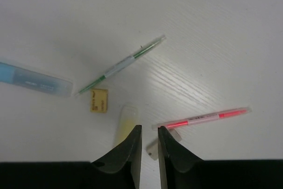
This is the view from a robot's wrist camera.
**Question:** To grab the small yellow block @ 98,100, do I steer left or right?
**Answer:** left

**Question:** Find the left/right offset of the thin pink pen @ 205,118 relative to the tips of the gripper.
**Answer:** 8.3 cm to the right

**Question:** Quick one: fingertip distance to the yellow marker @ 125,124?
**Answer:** ~13.0 cm

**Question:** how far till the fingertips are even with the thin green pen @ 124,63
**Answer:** ~13.0 cm

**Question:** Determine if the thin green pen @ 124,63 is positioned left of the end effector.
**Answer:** yes

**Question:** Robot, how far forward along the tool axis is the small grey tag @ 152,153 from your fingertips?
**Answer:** ~4.2 cm

